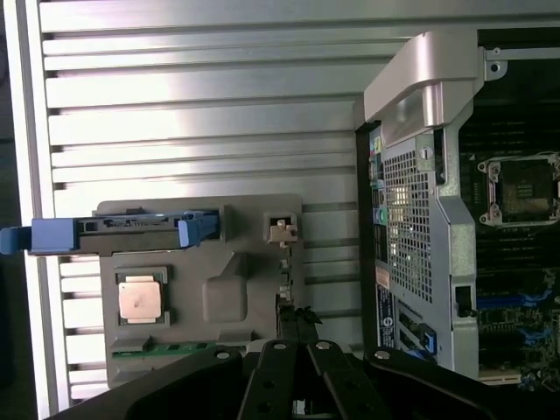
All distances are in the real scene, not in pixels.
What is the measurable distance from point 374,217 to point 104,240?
25.4 cm

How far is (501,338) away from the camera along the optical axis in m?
0.370

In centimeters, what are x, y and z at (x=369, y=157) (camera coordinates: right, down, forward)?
(9.4, -5.9, 35.8)

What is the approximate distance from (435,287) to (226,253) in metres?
0.213

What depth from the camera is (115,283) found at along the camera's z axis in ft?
1.164

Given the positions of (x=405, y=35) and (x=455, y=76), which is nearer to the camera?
(x=455, y=76)

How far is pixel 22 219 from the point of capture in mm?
373

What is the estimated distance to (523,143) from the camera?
14.26 inches

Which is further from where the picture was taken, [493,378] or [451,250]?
[493,378]

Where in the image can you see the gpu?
(284,263)

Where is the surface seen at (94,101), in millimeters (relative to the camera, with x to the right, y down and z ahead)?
(-201, -122, 370)

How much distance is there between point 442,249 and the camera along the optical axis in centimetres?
22.3

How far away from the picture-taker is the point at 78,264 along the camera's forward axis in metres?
0.374

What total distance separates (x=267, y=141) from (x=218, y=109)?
6.3cm

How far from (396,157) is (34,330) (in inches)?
16.30

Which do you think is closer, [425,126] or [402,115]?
[425,126]

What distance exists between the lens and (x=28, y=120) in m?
0.367

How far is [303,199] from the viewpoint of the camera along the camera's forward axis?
1.241 ft
